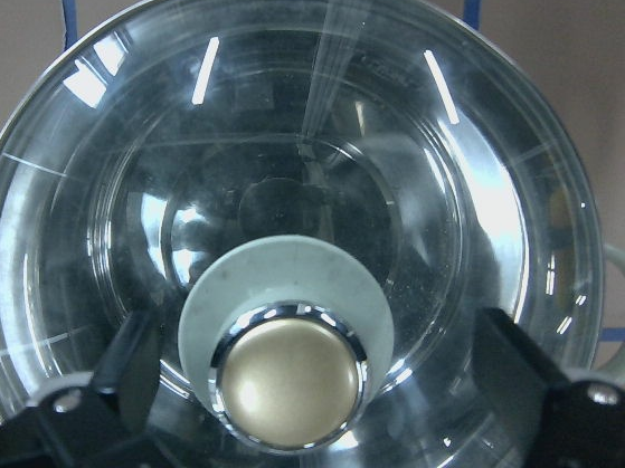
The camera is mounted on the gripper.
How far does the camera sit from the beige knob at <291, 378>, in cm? 13.9
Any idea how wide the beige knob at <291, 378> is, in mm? 37
